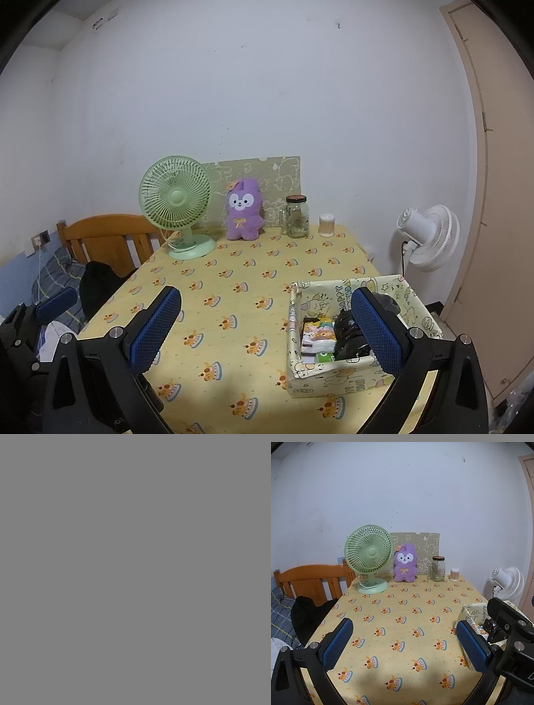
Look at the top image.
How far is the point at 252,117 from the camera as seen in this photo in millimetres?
687

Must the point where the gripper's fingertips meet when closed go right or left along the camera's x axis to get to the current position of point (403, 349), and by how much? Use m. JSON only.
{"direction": "right", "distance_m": 0.051}

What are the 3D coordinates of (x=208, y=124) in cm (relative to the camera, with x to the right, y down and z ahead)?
(-21.7, -40.7, 69.6)

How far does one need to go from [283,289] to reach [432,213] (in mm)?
710

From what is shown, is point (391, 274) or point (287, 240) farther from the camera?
point (391, 274)

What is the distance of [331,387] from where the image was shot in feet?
0.60

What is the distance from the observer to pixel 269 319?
0.37 meters

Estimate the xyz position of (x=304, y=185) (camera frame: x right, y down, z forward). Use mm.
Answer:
(152, -171, 774)

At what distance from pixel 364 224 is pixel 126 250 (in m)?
1.15

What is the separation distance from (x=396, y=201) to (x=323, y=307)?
0.71 m

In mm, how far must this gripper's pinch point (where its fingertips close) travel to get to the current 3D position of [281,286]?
353

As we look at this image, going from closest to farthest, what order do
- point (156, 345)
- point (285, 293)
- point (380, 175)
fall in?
1. point (156, 345)
2. point (285, 293)
3. point (380, 175)

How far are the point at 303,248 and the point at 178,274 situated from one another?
1.264ft

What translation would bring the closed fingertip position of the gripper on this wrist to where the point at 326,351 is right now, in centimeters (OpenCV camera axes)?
(8.6, 13.6, 11.8)

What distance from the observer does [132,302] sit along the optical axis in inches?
16.32

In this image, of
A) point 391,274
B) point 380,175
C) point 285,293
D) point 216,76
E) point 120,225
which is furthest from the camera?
point 391,274

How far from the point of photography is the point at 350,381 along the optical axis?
0.18 metres

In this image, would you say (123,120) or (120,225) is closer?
(123,120)

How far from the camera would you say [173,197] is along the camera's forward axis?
1.661 ft

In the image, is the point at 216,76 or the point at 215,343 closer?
the point at 215,343

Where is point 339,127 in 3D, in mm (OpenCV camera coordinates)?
(282, -395, 685)

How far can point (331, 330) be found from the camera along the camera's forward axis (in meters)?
0.27

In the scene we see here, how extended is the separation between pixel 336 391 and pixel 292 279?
12.15 inches

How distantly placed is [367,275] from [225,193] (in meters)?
0.59

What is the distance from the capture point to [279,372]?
25.5cm

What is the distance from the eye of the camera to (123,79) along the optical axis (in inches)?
23.41

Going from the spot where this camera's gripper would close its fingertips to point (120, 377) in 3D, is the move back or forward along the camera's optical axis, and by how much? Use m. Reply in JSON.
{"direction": "back", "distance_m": 0.089}
